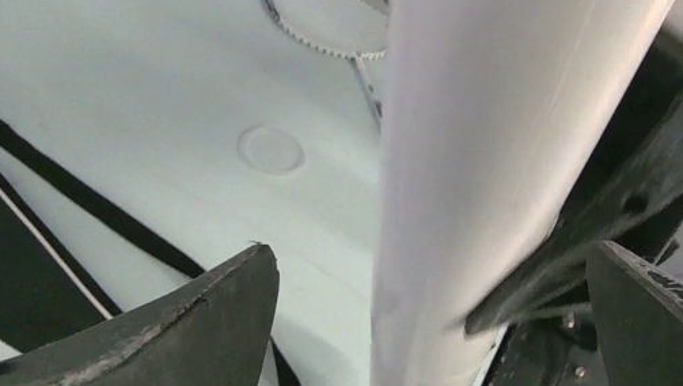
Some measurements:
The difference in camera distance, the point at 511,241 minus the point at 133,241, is -34 cm.
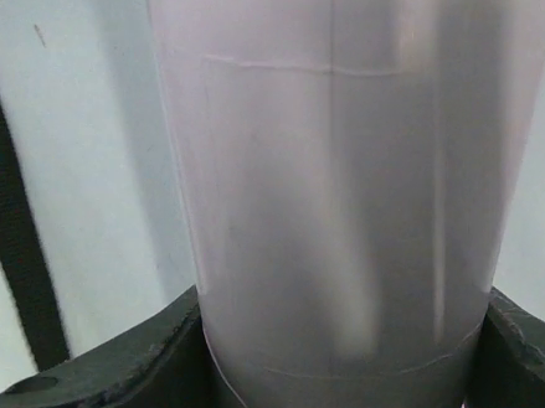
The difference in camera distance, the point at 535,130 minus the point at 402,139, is 26 cm.
